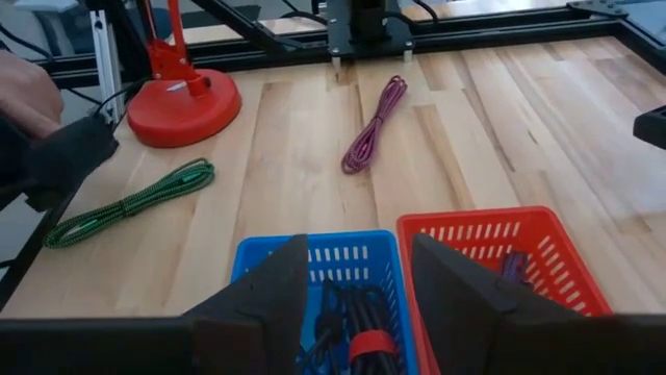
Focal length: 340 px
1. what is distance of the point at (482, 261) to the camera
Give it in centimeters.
27.6 centimeters
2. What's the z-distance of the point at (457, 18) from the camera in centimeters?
54.0 centimeters
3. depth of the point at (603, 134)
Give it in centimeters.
36.6 centimeters
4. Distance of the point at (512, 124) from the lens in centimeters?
38.9 centimeters
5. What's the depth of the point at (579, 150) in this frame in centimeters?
35.4 centimeters
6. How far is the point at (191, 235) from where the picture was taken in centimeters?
32.5 centimeters
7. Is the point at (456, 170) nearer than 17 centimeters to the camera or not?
nope
